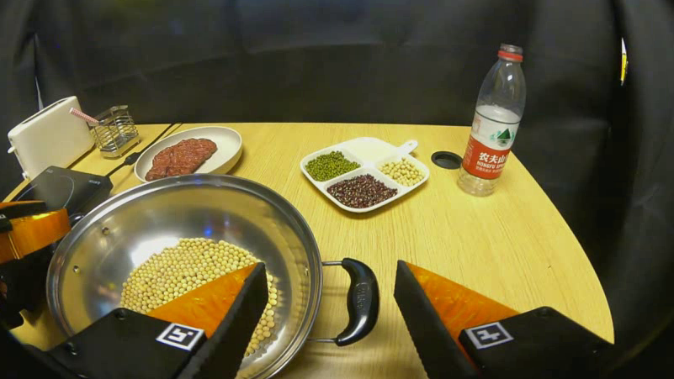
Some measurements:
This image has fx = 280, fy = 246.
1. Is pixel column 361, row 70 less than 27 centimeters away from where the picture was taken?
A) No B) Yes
A) No
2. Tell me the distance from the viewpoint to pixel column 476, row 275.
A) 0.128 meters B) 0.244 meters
B) 0.244 meters
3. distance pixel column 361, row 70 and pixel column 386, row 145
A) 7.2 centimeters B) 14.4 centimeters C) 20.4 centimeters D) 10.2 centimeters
C) 20.4 centimeters
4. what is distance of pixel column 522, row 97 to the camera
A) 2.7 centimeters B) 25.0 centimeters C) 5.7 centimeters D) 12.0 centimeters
B) 25.0 centimeters
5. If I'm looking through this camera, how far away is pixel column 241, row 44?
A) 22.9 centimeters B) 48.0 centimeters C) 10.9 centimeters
B) 48.0 centimeters
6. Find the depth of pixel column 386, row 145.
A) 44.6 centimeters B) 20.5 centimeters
A) 44.6 centimeters
